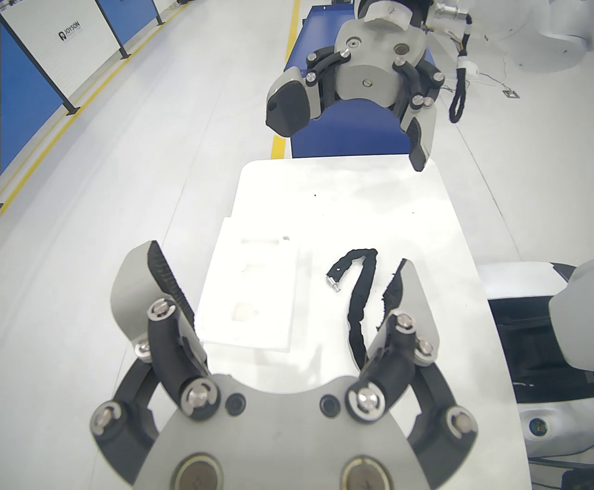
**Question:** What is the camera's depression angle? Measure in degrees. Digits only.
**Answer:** 59

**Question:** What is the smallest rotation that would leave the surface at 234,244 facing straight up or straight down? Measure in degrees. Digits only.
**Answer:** 8

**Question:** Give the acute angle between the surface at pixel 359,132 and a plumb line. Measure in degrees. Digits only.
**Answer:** 3

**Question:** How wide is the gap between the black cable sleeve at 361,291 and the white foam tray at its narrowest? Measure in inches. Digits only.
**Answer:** 2.8

